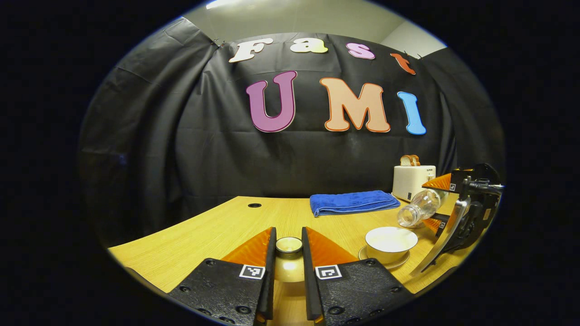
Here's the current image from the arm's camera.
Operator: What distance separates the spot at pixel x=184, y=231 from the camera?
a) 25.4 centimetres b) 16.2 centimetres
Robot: a)
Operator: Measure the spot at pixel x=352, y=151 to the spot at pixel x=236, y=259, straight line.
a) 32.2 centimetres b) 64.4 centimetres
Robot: b)
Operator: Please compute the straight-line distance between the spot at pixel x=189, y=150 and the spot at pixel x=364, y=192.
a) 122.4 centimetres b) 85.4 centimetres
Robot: b)
